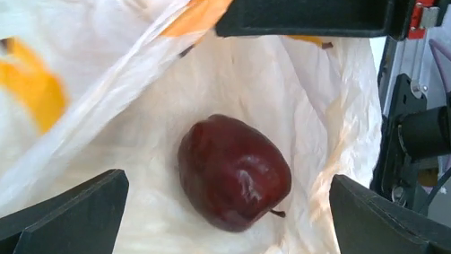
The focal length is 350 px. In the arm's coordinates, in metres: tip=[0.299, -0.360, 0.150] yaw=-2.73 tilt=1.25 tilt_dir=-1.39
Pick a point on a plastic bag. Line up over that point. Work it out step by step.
Plastic bag: at (130, 74)
Where the gripper would land: (128, 211)
Offset right in the image: about -0.043 m
Offset up in the image: about 0.039 m
Image right, in the arm's axes = (cos(yaw), sin(yaw)) = (cos(-2.73), sin(-2.73)) = (-0.916, -0.400)
Image up, in the arm's axes = (-sin(yaw), cos(yaw)) = (0.400, -0.916)
Move = offset right * image right + offset up * image up = -0.043 * (-0.916, -0.400) + 0.039 * (0.400, -0.916) = (0.055, -0.019) m
Target = tip + move = (0.299, -0.360) + (0.055, -0.019) = (0.354, -0.379) m
Distance to move = sqrt(0.055^2 + (-0.019)^2) = 0.058 m
Lined up before moving (within 0.02 m)? 0.058 >= 0.02, so no
